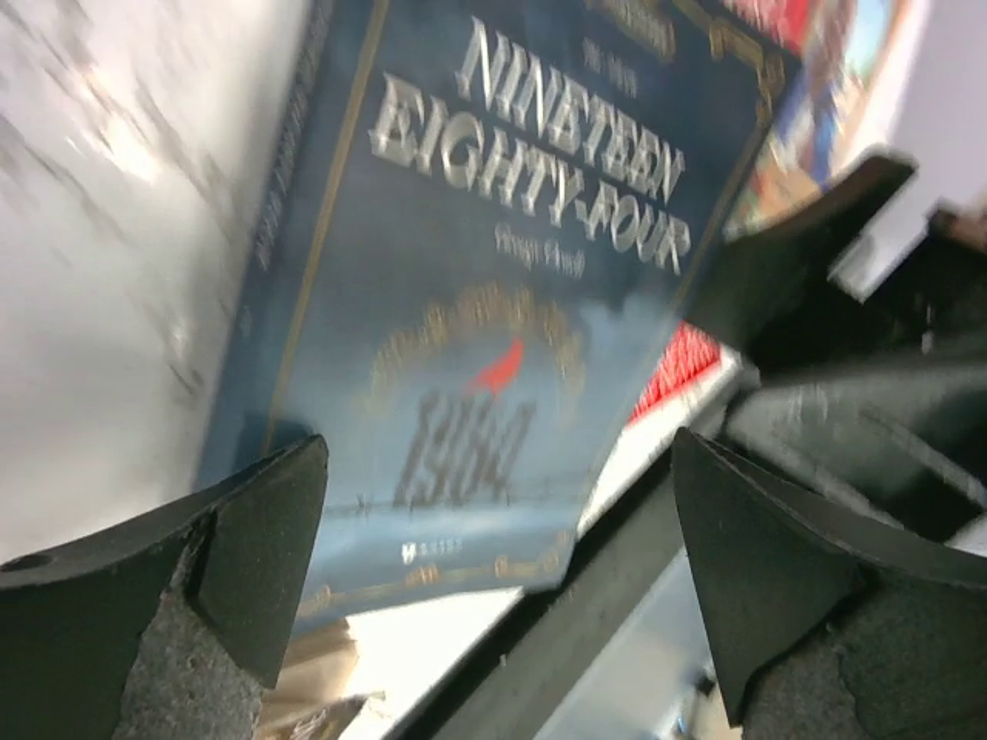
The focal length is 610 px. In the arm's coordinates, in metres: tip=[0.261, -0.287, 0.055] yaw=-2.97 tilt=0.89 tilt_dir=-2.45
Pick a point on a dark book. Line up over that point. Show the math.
Dark book: at (509, 178)
Spot straight below the gripper: (420, 407)
Error right in the image ≈ 0.030 m
Error up in the image ≈ 0.058 m
Image right, in the arm's axes = (cos(yaw), sin(yaw)) = (cos(-2.97), sin(-2.97)) = (-0.985, -0.171)
Image up, in the arm's axes = (-sin(yaw), cos(yaw)) = (0.171, -0.985)
Move = error right × image right + error up × image up = 0.030 × (-0.985, -0.171) + 0.058 × (0.171, -0.985) = (-0.020, -0.062) m
New position = tip + move = (0.261, -0.287) + (-0.020, -0.062) = (0.241, -0.349) m
Length of the move = √((-0.020)² + (-0.062)²) = 0.065 m
Lined up before the move (within 0.02 m)? 0.065 ≥ 0.02, so no
